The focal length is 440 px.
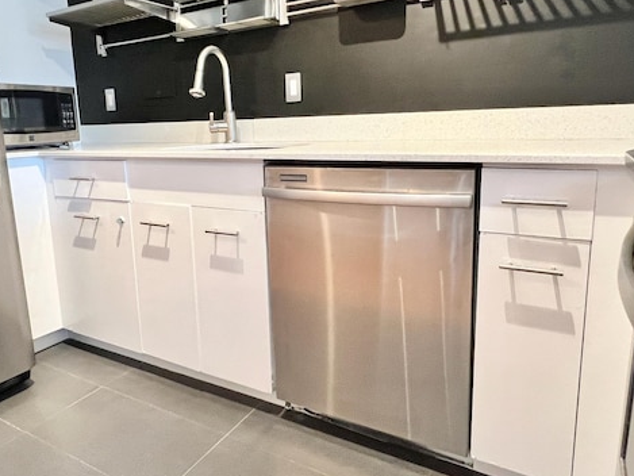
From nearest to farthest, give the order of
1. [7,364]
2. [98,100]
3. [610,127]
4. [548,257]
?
[548,257], [610,127], [7,364], [98,100]

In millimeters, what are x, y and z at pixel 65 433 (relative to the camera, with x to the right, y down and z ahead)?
(-869, 670, 1535)

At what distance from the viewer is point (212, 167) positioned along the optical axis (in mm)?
1465

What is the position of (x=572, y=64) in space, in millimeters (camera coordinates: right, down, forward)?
(817, -560, 1419)

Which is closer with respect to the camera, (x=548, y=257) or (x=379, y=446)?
(x=548, y=257)

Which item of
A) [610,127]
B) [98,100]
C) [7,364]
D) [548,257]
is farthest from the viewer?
[98,100]

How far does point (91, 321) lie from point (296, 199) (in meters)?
1.26

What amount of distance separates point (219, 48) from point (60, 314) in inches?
58.4

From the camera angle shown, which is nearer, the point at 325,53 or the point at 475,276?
the point at 475,276

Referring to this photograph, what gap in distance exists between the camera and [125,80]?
232 cm

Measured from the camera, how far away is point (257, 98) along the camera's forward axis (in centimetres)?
197

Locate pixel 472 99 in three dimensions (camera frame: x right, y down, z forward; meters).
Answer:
(0.55, -0.50, 1.57)

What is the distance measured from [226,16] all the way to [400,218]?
1306 mm

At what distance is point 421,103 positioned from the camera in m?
1.65

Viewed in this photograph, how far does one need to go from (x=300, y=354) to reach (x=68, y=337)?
1.42 m

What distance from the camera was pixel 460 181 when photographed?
1106mm

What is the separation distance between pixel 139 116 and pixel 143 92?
13cm

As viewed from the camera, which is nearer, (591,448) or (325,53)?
(591,448)

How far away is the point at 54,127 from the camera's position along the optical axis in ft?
6.72

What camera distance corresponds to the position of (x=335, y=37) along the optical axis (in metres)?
1.74

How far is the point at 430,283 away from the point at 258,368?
70 cm

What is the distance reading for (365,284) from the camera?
4.22ft

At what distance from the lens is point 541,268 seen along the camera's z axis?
1081mm
